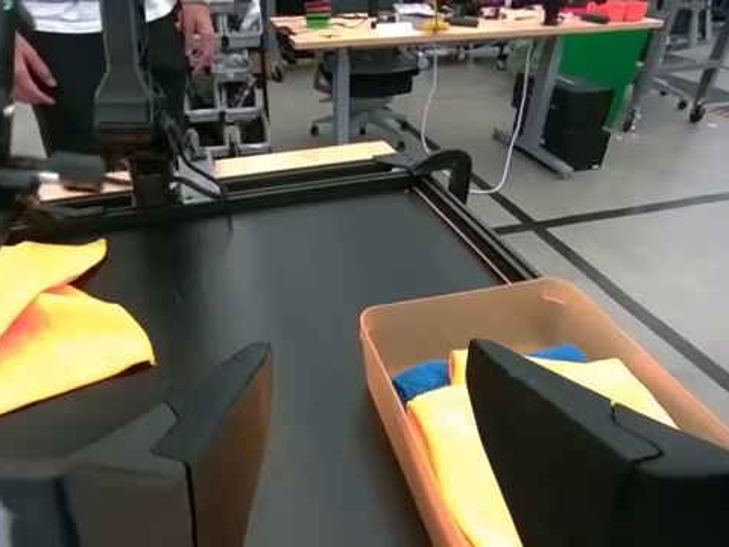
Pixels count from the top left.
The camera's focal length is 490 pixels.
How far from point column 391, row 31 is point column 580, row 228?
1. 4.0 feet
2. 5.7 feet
1
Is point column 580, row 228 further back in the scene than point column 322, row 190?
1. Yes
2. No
1
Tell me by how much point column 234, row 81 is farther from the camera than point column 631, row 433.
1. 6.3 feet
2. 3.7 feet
1
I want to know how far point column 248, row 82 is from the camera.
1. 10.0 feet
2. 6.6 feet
2
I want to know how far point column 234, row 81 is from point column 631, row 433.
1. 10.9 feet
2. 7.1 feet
2
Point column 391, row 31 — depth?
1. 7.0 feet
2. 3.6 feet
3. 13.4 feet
1
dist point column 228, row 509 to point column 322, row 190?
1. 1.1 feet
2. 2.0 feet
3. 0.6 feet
2
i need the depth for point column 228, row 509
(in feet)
0.2 feet
